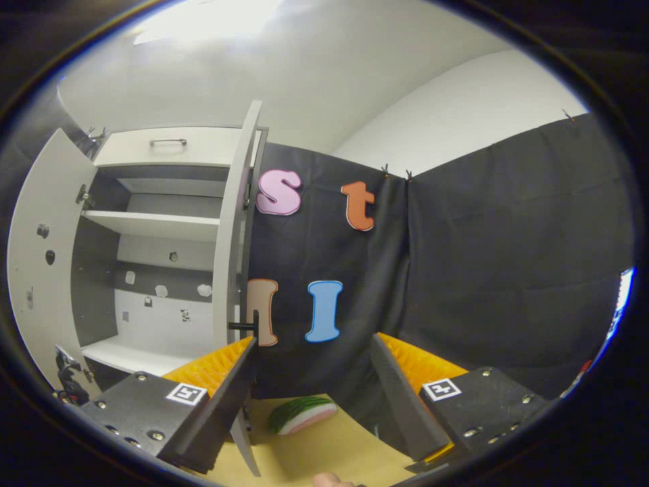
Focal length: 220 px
[request] How far away from the viewer does the spot at (201, 370) sit? Reply in plain English.
[reply] From the lens, the spot at (201, 370) is about 86mm away.
[request] Which is nearer to us in this shot, the toy watermelon slice seen at (301, 412) or the spot at (249, 115)? Reply in plain English.
[reply] The toy watermelon slice seen at (301, 412) and the spot at (249, 115) differ in depth, and the closer of them is the spot at (249, 115).
[request] distance the spot at (333, 134) and the spot at (443, 384)
Reply in plain English.
[reply] The vector from the spot at (333, 134) to the spot at (443, 384) has a length of 2463mm.
[request] What's the camera depth reading for the spot at (367, 391)? Reply in plain English.
[reply] The distance between the lens and the spot at (367, 391) is 908mm.
[request] So is the spot at (359, 302) further from the camera than 700mm, would you say? Answer yes or no.
[reply] Yes.
[request] Identify whichever of the spot at (443, 384) and the spot at (362, 189) lies farther from the camera. Reply in plain English.
[reply] In terms of distance to the camera, between the spot at (443, 384) and the spot at (362, 189) the larger belongs to the spot at (362, 189).
[request] Distance between the spot at (367, 391) and the toy watermelon slice seen at (301, 412) please
Reply in plain English.
[reply] Going straight from the spot at (367, 391) to the toy watermelon slice seen at (301, 412) covers 529mm.
